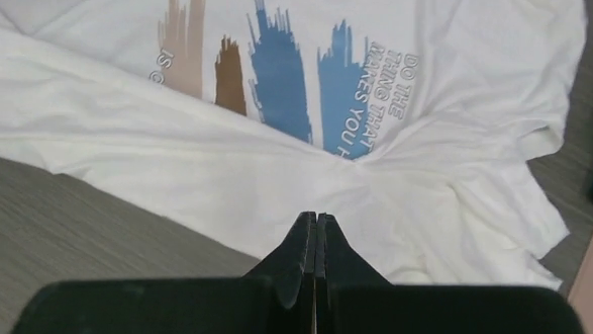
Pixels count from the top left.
**How far is the white cloth at column 466, row 42 from me, looking through this camera? Reply in plain English.**
That's 36.3 cm.

**The gripper must shift which way to line up with the white cloth at column 466, row 42, left or right? Reply in plain English.**
From what I can see, right.

